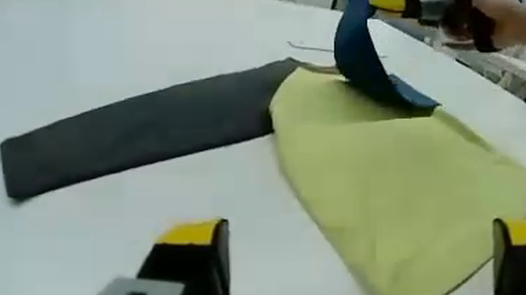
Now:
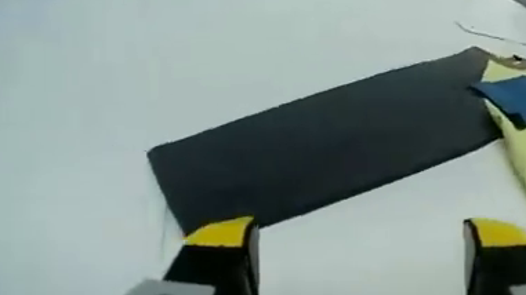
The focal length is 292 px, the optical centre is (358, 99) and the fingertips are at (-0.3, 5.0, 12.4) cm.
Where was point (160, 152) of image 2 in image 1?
[10, 143]
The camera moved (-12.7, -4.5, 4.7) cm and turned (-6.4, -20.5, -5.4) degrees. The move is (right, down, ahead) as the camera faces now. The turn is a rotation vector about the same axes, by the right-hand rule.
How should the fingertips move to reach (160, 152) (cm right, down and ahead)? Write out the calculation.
Same point in image 1: (10, 143)
Lens distortion: large, but it mostly cancels out here
Without the rotation = (10, 143) rotated by (6.4, 20.5, 5.4) degrees = (193, 83)
Disparity in y = 83 - 152 = -69 px
Pixels from centre = 83 - 99 = -16 px
Depth = (focal length * move down - pixels from centre * move ahead) / disparity = (292 * (-4.5) - (-16) * 4.7) / (-69) = (-1314 - (-75.2)) / (-69) = -1238.8 / (-69) = 18.0 cm
Right of the camera: about -14.9 cm
Down from the camera: about 3.9 cm
Offset = (right, down, depth) - fingertips = (-14.9, 3.9, 18.0) - (-0.3, 5.0, 12.4) = (-14.6, -1.1, 5.6) cm
Between the fingers? no
